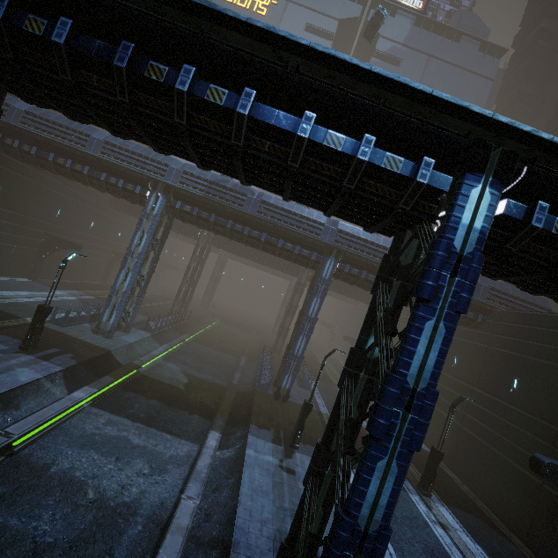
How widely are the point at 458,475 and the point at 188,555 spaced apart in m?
18.9

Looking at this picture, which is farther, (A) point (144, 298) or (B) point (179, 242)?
(B) point (179, 242)

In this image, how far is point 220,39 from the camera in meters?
6.05

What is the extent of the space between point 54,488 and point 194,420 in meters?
7.52

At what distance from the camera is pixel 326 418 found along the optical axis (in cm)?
2073

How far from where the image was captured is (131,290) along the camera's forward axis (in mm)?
21180

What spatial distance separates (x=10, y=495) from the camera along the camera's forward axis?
8.50 metres

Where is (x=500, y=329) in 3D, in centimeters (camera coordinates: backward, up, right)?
(-1979, -357, 1561)

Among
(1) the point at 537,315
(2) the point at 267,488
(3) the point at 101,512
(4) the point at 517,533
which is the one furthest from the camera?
(1) the point at 537,315

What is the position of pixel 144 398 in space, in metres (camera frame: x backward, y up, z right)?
(-16.54, -7.00, -7.86)

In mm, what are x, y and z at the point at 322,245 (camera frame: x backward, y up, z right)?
(-21848, 2552, 3391)

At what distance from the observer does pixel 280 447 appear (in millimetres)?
14520

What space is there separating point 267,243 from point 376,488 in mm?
17173

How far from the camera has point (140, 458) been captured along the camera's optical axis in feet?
38.9

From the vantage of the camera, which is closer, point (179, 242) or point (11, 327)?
point (11, 327)

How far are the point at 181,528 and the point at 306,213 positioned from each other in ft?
59.5

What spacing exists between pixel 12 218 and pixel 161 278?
3797 cm

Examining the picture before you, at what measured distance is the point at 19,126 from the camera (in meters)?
20.0

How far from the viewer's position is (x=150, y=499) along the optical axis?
33.2 ft

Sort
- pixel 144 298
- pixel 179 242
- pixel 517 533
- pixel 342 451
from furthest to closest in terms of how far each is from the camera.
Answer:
pixel 179 242 → pixel 144 298 → pixel 517 533 → pixel 342 451

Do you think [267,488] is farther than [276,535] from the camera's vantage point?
Yes

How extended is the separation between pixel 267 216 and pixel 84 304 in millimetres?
19827

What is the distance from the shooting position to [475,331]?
865 inches
